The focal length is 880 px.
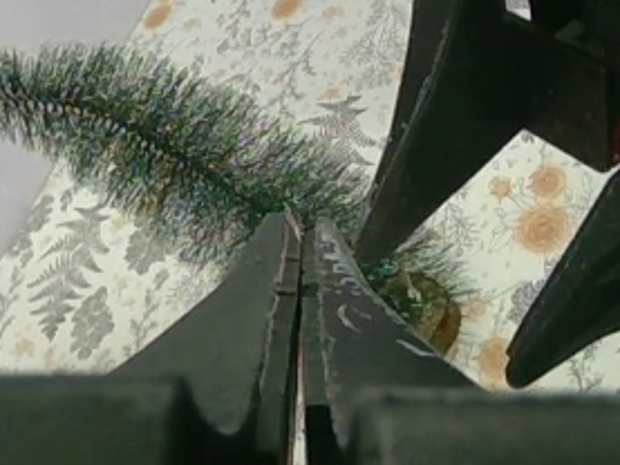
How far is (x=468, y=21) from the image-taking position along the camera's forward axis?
0.26 metres

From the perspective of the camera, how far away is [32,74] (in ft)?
1.54

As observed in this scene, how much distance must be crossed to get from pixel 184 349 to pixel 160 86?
1.412 feet

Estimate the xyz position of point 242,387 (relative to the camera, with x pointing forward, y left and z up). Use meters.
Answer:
(0.080, 0.006, -0.014)

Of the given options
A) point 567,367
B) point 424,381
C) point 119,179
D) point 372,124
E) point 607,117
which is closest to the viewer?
point 424,381

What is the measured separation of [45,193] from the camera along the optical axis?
99.4cm

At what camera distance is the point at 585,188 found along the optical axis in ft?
2.18

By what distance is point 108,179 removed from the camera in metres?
0.51

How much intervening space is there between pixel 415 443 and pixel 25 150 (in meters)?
1.00

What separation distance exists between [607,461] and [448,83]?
24.5 cm

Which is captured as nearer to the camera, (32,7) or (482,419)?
(482,419)

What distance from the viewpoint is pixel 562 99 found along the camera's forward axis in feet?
0.93

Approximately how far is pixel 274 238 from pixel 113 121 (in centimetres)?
37.1

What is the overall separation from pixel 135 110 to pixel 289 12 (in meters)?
0.50

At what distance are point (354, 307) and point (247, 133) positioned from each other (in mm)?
453

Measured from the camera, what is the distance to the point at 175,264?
0.83 meters

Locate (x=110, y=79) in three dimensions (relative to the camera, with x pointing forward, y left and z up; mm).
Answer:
(483, 112, 86)

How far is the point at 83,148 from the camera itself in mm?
482

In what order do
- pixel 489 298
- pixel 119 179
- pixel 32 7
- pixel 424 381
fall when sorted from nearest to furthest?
pixel 424 381, pixel 119 179, pixel 489 298, pixel 32 7

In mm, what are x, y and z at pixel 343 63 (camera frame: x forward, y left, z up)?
(866, -34, 170)

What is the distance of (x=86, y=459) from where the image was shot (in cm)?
3.3

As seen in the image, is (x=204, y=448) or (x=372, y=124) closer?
(x=204, y=448)

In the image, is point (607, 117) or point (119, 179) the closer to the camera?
point (607, 117)
